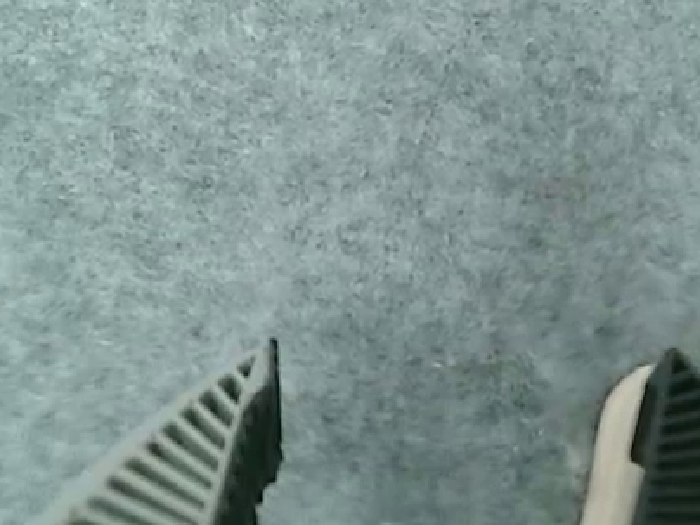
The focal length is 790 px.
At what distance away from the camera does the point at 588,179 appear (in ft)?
0.683

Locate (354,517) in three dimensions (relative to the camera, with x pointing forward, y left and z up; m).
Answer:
(0.185, -0.001, -0.060)

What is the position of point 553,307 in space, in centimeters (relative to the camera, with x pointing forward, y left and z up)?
(20.0, -5.2, -1.1)

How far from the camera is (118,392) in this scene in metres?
0.176

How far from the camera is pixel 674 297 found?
20.6 cm

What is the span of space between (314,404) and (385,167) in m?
0.061

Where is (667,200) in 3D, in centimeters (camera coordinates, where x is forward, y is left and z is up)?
(21.1, -8.5, 1.7)

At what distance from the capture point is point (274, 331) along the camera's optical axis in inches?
7.36

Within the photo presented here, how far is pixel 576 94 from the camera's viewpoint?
0.212m

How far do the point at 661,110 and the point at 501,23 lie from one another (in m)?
0.050

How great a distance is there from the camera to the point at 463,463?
19.0cm

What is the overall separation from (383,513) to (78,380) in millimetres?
76

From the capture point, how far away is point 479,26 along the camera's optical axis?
212 millimetres

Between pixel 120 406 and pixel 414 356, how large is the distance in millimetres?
69

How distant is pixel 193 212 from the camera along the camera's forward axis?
0.182 meters

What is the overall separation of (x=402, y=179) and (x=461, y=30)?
0.047 meters

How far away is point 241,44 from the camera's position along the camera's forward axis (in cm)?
18.9

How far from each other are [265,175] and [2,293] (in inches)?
2.52
